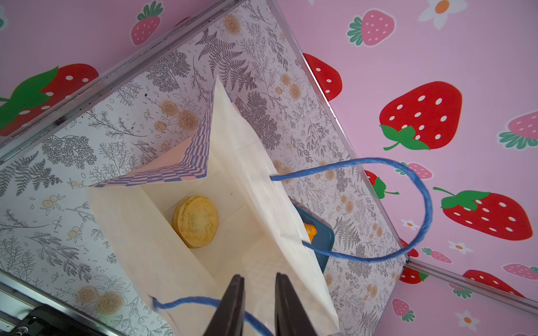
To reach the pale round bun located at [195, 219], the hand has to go left.
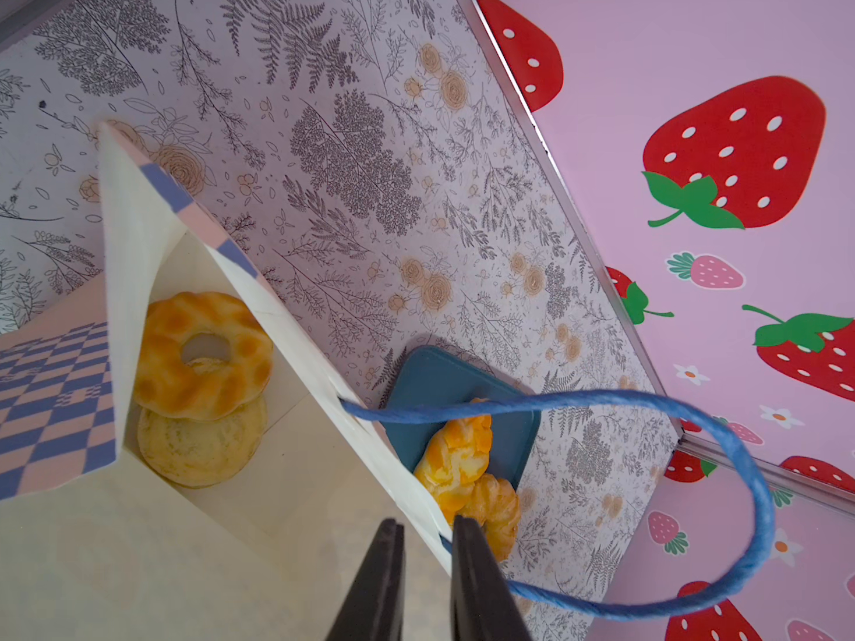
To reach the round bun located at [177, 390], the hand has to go left.
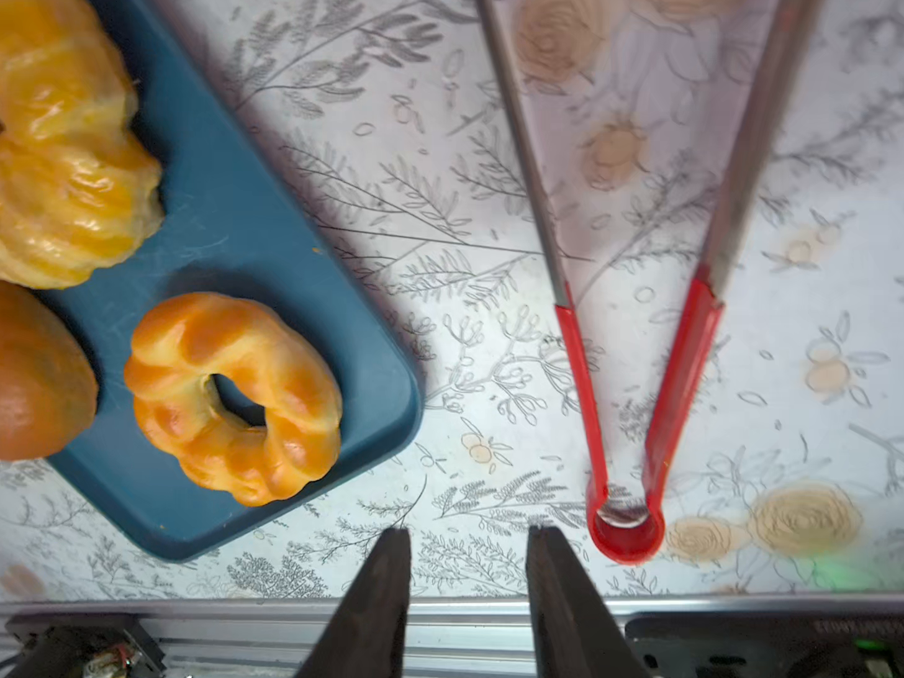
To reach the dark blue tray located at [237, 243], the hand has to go left.
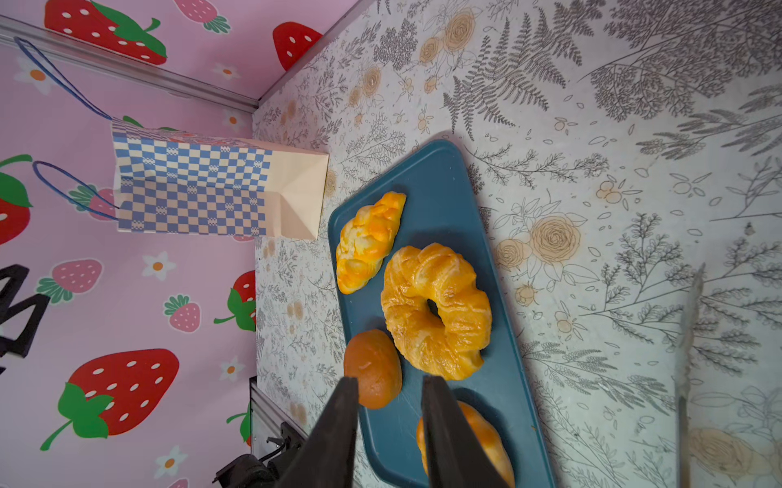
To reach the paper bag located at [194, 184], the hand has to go left.
